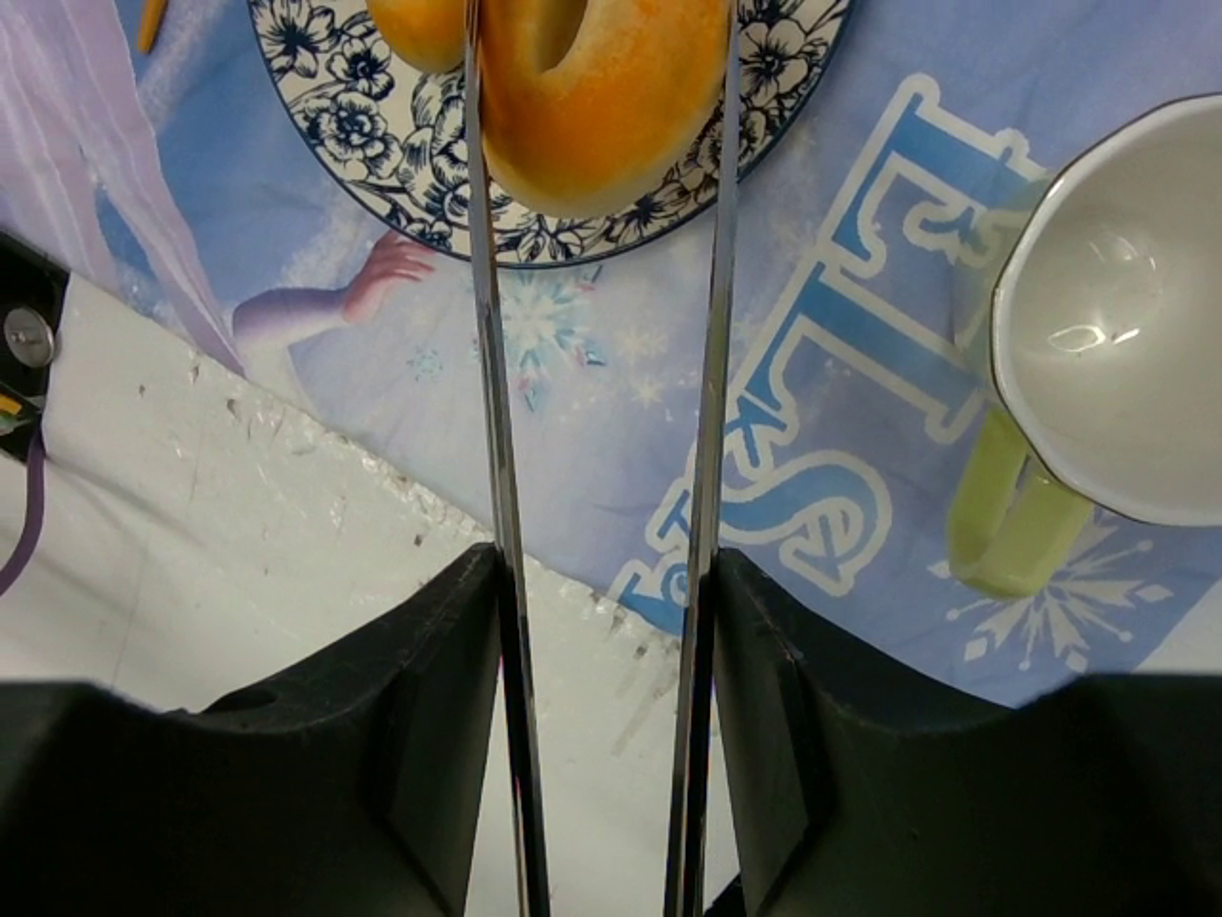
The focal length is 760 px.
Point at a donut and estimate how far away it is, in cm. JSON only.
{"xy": [600, 86], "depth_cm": 17.2}
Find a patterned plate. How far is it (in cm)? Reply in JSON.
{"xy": [379, 123], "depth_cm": 27.9}
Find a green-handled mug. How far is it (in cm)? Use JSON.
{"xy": [1089, 319], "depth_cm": 23.6}
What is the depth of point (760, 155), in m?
0.23
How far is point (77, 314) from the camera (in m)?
0.36
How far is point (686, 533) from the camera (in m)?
0.30
